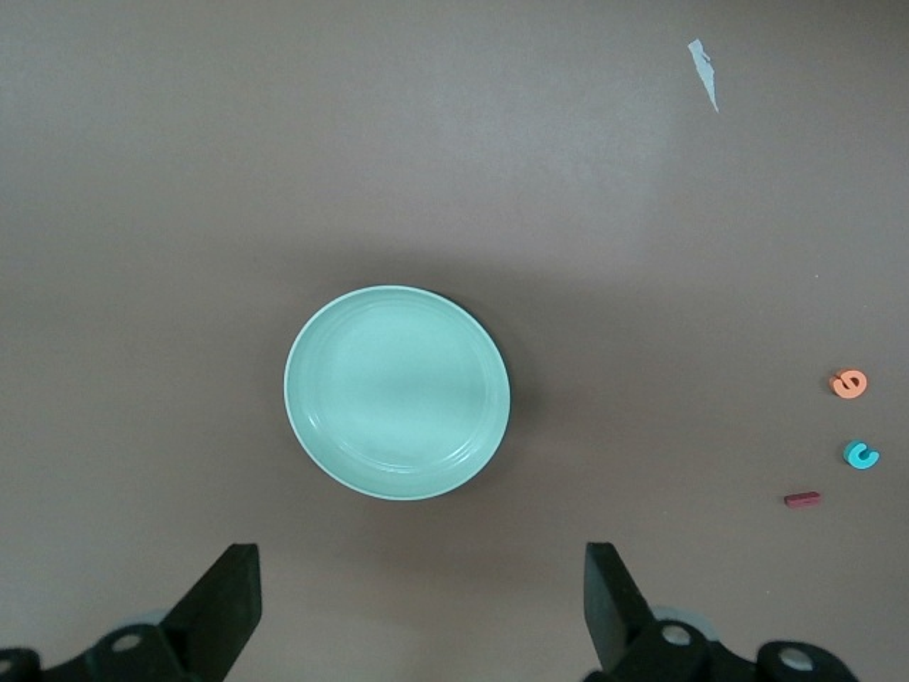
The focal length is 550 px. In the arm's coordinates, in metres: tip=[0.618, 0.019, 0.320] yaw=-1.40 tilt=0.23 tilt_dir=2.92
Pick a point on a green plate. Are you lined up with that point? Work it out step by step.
Green plate: at (399, 398)
Going straight down, the gripper lands at: (479, 308)
Offset right in the image: about -0.071 m
Offset up in the image: about -0.079 m
Image right, in the arm's axes = (cos(yaw), sin(yaw)) = (cos(-1.40), sin(-1.40)) = (0.170, -0.985)
Image up, in the arm's axes = (-sin(yaw), cos(yaw)) = (0.985, 0.170)
Move = offset right * image right + offset up * image up = -0.071 * (0.170, -0.985) + (-0.079) * (0.985, 0.170) = (-0.090, 0.057) m
Goal = tip + move = (0.618, 0.019) + (-0.090, 0.057) = (0.528, 0.076) m
Distance to move = sqrt((-0.090)^2 + 0.057^2) = 0.107 m
Lined up (within 0.02 m)? 0.107 >= 0.02, so no
